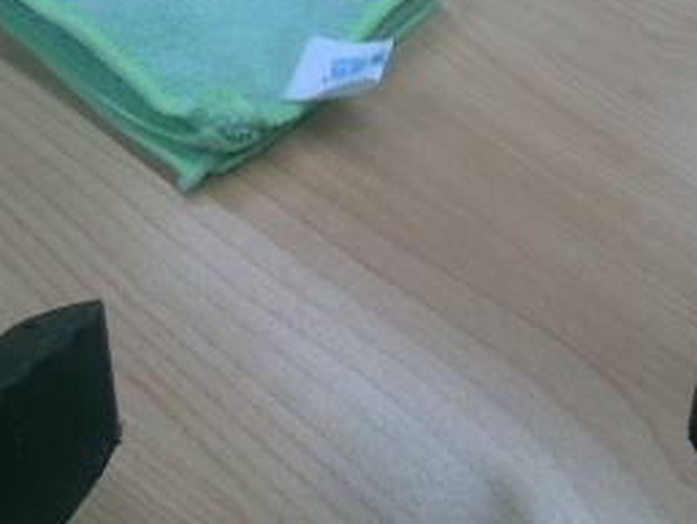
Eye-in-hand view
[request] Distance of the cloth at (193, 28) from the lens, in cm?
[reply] 18.5 cm or so.
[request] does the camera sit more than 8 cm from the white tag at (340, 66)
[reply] yes
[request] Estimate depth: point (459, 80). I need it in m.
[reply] Point (459, 80) sits about 0.209 m away.
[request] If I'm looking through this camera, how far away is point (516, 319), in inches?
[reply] Around 6.4 in.
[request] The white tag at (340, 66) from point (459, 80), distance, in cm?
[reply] Looks like 5.0 cm.
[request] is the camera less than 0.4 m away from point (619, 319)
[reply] yes
